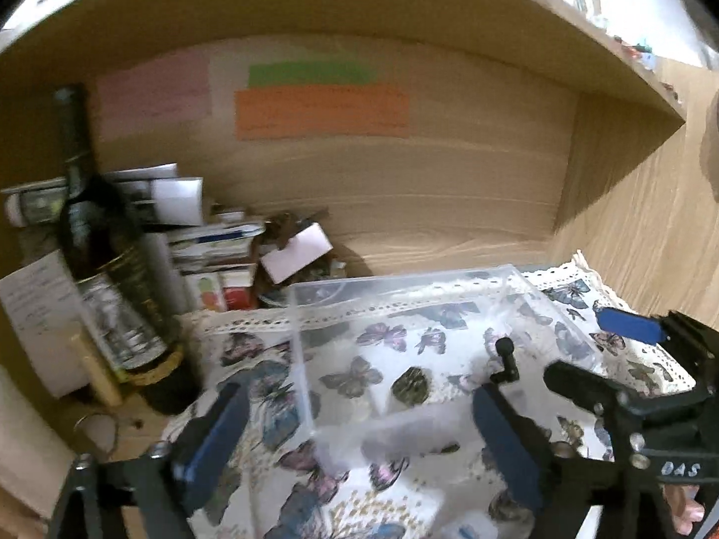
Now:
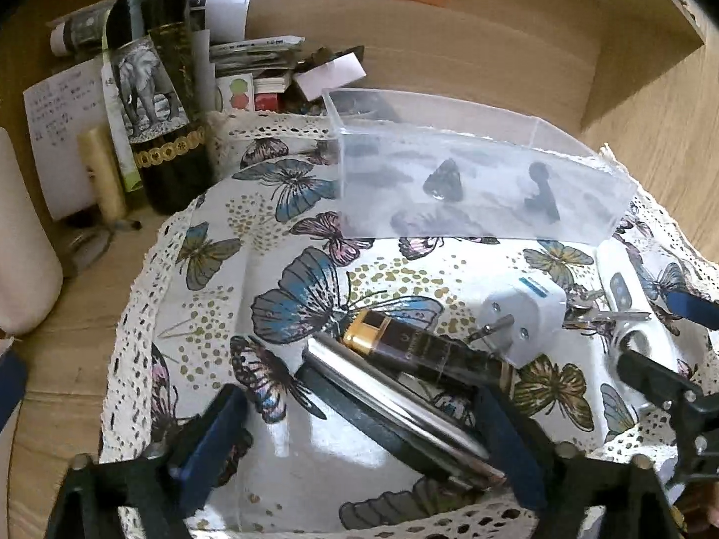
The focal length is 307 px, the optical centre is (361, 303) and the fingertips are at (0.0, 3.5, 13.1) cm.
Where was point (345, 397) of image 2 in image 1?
out of view
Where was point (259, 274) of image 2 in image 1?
[262, 512]
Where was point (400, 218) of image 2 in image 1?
[370, 440]
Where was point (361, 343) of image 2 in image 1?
out of view
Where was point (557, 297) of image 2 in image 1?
[487, 537]
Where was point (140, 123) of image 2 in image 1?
[120, 354]
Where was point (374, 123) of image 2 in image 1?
[339, 305]
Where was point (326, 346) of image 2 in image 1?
out of view
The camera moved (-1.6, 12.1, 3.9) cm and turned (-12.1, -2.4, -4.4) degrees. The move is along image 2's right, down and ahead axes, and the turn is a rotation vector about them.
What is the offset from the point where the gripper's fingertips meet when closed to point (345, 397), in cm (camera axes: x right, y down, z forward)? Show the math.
Same point in image 1: out of view, so can't triangulate
Depth ≈ 11.5 cm
Right of the camera = (x - centre x) · depth / focal length = (345 - 361) · 11.5 / 307 = -0.6 cm
Down from the camera = (y - centre y) · depth / focal length = (397 - 303) · 11.5 / 307 = 3.5 cm
From the fingertips = (right, down, depth) - fingertips = (-0.6, 3.5, 11.5) - (0.0, 3.5, 13.1) = (-0.6, 0.0, -1.6) cm
If I closed now, would that point be between the fingertips? yes
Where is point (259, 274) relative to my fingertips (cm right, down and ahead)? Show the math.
Same point in image 1: (262, 512)
Lens distortion: too large to triangulate
Depth ≈ 16.3 cm
Right of the camera ≈ -5.6 cm
Down from the camera ≈ -1.6 cm
From the fingertips = (right, down, depth) - fingertips = (-5.6, -1.6, 16.3) - (0.0, 3.5, 13.1) = (-5.6, -5.1, 3.2) cm
If I closed now, would that point be between the fingertips? no
